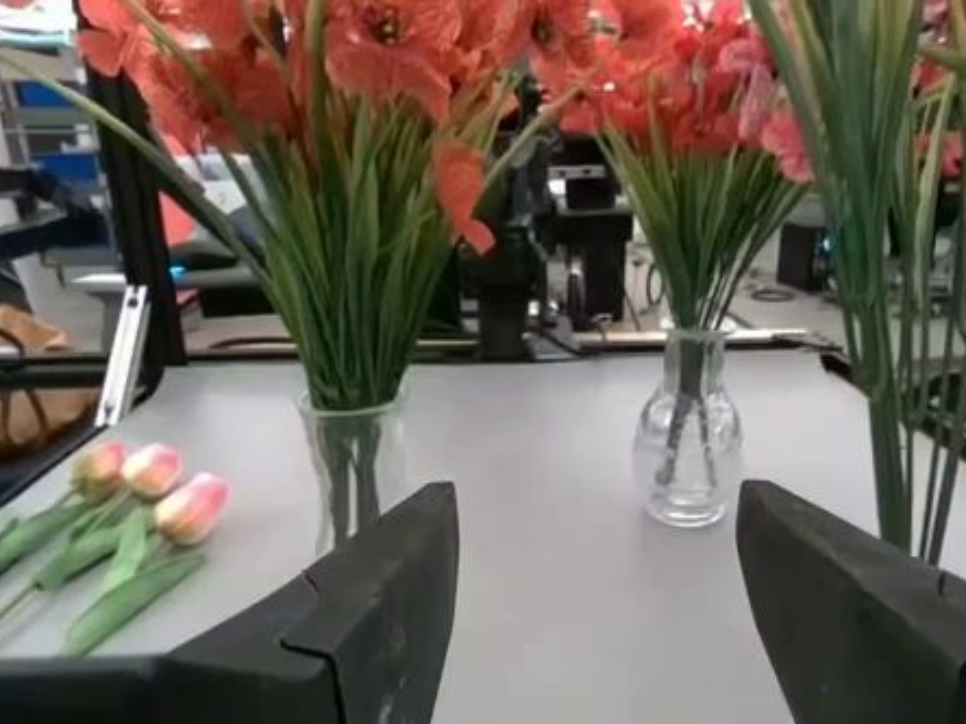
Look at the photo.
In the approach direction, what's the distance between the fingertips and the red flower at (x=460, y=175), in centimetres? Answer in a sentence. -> Looking down the gripper's axis, the fingertips are behind the red flower at (x=460, y=175) by 13.1 centimetres.
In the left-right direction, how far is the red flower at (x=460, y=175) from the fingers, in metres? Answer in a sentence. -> Laterally, the red flower at (x=460, y=175) lies away from the gripper tips by 0.031 metres to the left.
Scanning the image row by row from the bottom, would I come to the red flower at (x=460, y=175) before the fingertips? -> No.
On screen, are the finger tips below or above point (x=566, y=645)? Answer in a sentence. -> The finger tips appear above point (x=566, y=645) in the photo.
